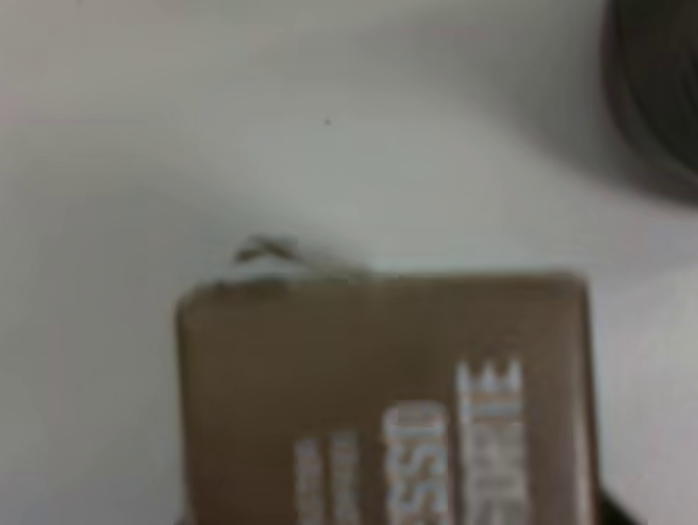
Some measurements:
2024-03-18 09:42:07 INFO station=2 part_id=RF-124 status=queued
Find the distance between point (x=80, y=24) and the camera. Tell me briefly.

Looks like 6.5 inches.

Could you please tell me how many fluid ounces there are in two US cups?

There are 16 US fluid ounces in two US cups.

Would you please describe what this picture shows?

The picture is a blurry close-up of a brown box with pale lettering on a whitish surface, with part of a dark, rounded object in the upper right corner.

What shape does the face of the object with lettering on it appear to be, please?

It appears to be rectangular, with slightly rounded corners.

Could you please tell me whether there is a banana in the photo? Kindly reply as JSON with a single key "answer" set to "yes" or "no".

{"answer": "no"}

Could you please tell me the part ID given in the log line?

The part ID is RF-124.

